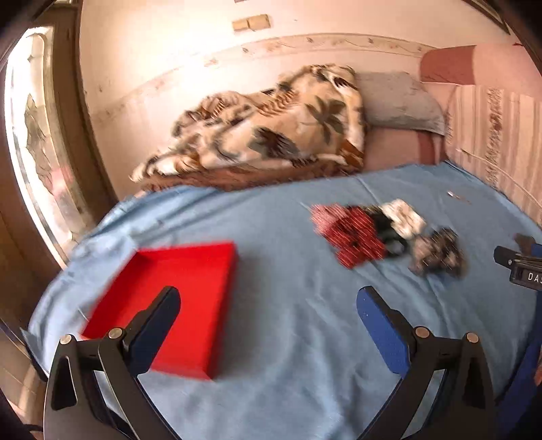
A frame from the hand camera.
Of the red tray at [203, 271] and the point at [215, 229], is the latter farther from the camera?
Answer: yes
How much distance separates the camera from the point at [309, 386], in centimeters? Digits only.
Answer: 16.7
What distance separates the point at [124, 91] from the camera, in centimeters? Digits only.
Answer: 77.3
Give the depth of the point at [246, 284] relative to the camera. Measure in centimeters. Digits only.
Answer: 31.8
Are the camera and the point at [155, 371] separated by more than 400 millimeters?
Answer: no
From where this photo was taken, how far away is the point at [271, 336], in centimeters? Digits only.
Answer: 23.2
